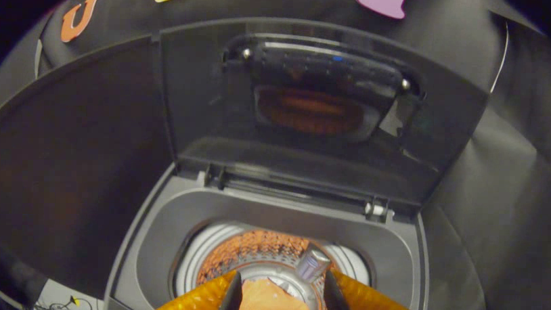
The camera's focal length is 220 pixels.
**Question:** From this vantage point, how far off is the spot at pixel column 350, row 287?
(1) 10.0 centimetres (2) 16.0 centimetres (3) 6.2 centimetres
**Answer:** (1)

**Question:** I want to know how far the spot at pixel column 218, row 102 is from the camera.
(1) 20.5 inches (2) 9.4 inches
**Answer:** (2)

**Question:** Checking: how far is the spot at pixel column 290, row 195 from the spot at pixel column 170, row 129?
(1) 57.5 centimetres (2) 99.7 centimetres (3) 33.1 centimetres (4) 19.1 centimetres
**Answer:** (4)

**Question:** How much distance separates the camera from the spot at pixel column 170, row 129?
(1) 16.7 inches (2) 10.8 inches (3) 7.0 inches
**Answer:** (2)

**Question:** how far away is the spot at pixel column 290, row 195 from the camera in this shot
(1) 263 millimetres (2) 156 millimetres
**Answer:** (1)

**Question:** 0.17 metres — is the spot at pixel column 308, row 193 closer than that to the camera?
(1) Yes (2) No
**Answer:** (2)

